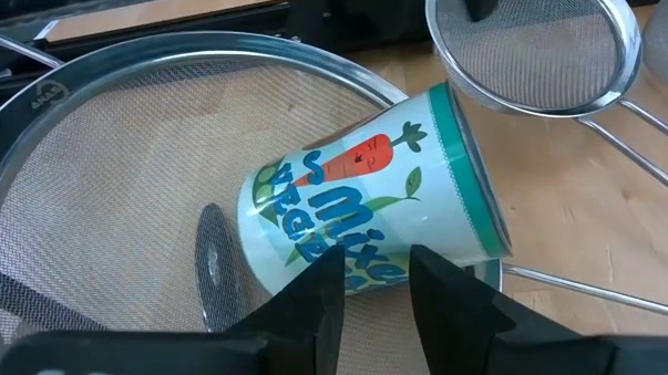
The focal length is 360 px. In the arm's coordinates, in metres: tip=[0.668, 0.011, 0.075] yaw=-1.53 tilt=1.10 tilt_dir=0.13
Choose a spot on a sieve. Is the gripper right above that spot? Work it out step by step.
Sieve: at (544, 60)
Spot straight below the gripper: (389, 328)
Error right in the image ≈ 0.099 m
Error up in the image ≈ 0.128 m
Image right, in the arm's axes = (cos(yaw), sin(yaw)) = (cos(-1.53), sin(-1.53)) = (0.041, -0.999)
Image up, in the arm's axes = (-sin(yaw), cos(yaw)) = (0.999, 0.041)
Move = error right × image right + error up × image up = 0.099 × (0.041, -0.999) + 0.128 × (0.999, 0.041) = (0.132, -0.094) m
Target = tip + move = (0.668, 0.011) + (0.132, -0.094) = (0.800, -0.083) m
Distance to move = √(0.132² + (-0.094)²) = 0.162 m
Lined up (within 0.02 m)? 0.162 ≥ 0.02, so no
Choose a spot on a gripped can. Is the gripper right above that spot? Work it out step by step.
Gripped can: at (381, 190)
Spot straight below the gripper: (389, 328)
Error right in the image ≈ 0.004 m
Error up in the image ≈ 0.019 m
Image right, in the arm's axes = (cos(yaw), sin(yaw)) = (cos(-1.53), sin(-1.53)) = (0.041, -0.999)
Image up, in the arm's axes = (-sin(yaw), cos(yaw)) = (0.999, 0.041)
Move = error right × image right + error up × image up = 0.004 × (0.041, -0.999) + 0.019 × (0.999, 0.041) = (0.019, -0.003) m
Target = tip + move = (0.668, 0.011) + (0.019, -0.003) = (0.687, 0.008) m
Distance to move = √(0.019² + (-0.003)²) = 0.019 m
Lined up (within 0.02 m)? 0.019 < 0.02, so yes
